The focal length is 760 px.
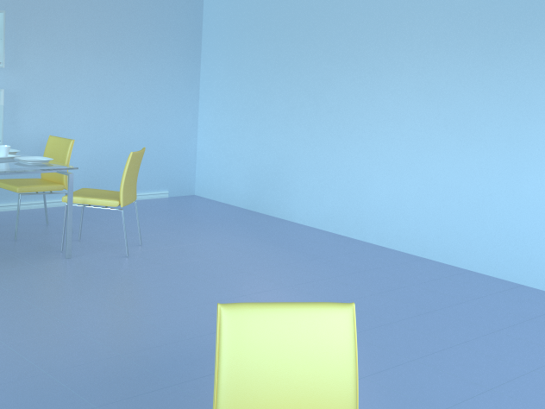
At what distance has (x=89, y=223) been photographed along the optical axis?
6067 mm

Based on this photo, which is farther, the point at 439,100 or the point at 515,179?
the point at 439,100

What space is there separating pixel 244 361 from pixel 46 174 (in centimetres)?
426

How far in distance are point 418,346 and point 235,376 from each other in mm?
2069

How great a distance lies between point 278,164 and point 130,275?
241cm

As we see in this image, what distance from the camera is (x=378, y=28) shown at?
5.74m

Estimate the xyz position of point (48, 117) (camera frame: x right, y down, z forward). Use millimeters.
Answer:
(-1923, -743, 6477)

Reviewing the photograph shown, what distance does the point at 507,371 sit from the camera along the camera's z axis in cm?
348

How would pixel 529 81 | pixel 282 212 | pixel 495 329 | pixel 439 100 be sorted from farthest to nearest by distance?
pixel 282 212
pixel 439 100
pixel 529 81
pixel 495 329

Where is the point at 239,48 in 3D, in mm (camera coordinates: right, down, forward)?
(-308, -1446, 7026)

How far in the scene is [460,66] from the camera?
17.2 feet

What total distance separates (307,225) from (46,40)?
271 centimetres

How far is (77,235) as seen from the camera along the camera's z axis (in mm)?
5619

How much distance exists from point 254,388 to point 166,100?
572 centimetres

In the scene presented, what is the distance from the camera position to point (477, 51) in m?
5.14

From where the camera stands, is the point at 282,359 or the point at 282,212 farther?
the point at 282,212

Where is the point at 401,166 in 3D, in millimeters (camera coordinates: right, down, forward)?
(949, -285, 5668)

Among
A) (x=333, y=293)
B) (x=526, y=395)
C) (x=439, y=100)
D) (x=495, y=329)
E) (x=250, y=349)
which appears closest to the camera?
(x=250, y=349)

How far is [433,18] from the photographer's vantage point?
5.40 meters

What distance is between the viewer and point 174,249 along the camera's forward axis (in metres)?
5.35

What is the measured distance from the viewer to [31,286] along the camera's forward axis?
4.28m

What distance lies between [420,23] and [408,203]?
1.30 metres
